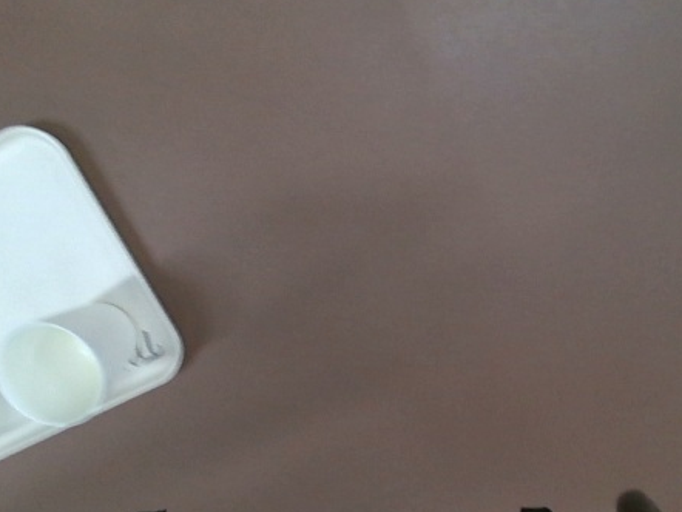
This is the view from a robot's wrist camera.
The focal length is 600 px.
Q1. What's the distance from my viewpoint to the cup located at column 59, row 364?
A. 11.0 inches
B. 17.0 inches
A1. B

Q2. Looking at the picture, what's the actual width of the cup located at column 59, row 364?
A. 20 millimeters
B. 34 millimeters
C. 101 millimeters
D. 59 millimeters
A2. C

